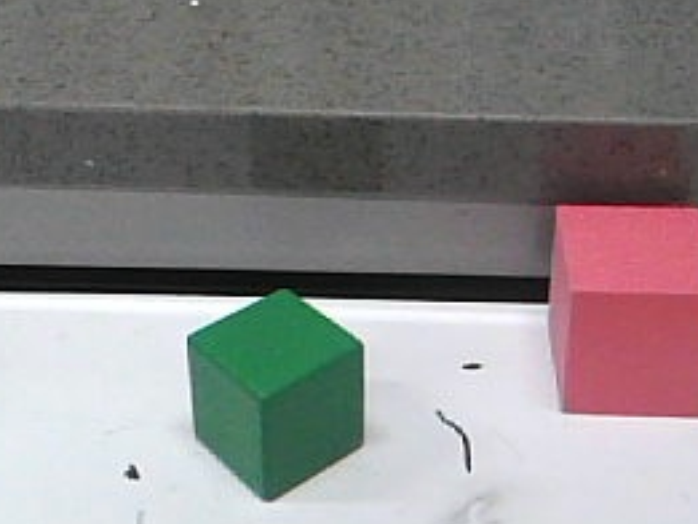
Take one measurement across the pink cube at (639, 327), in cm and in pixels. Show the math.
Real size ≈ 8.1 cm
Opposite edges: (639, 207), (639, 413)
Size in the image = 413 − 207 = 206 px
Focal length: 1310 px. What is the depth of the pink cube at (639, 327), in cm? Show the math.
Distance = focal length × real size ÷ size in the image = 1310 × 8.1 ÷ 206 = 51.5 cm
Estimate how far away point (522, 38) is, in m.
0.607
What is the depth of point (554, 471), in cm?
49.3
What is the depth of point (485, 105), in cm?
55.0
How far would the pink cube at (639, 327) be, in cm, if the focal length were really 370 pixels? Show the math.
Distance = focal length × real size ÷ size in the image = 370 × 8.1 ÷ 206 = 14.5 cm
